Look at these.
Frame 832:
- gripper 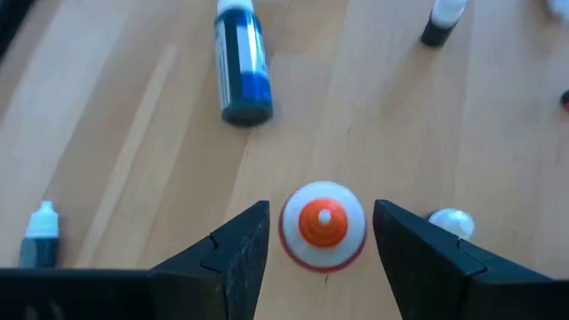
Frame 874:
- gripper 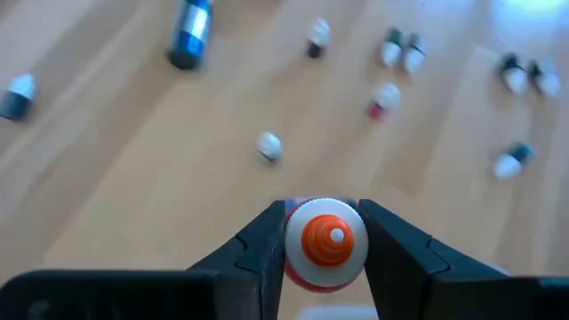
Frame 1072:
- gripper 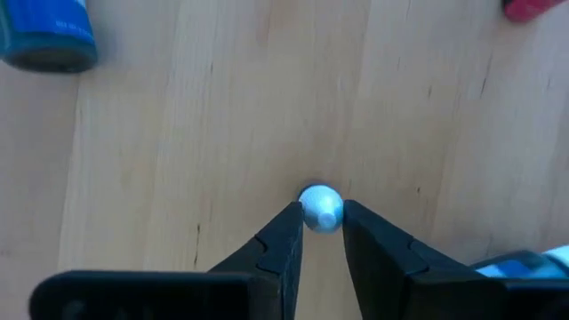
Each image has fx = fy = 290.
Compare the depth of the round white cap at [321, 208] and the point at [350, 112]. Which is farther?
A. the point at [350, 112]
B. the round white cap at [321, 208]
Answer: A
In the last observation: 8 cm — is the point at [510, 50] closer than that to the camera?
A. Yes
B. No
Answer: B
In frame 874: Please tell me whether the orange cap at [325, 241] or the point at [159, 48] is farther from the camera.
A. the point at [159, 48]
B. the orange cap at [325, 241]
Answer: A
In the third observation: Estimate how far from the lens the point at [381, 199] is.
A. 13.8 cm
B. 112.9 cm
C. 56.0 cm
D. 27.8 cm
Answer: A
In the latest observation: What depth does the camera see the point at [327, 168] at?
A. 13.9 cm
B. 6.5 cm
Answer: A
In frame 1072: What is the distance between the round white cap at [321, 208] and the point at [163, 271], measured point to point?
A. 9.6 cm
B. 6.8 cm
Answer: A
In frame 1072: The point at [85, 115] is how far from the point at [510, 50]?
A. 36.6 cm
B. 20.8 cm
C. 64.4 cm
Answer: B
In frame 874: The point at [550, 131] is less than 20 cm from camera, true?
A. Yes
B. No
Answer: B
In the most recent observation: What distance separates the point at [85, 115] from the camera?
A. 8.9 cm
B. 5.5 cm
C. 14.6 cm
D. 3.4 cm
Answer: C
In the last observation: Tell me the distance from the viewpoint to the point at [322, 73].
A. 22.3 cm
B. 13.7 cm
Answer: B
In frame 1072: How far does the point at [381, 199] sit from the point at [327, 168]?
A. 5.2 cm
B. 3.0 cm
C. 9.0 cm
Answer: B
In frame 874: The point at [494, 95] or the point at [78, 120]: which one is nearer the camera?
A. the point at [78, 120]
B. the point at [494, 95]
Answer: A
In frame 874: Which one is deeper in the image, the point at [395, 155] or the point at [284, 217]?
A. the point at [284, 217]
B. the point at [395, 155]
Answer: B
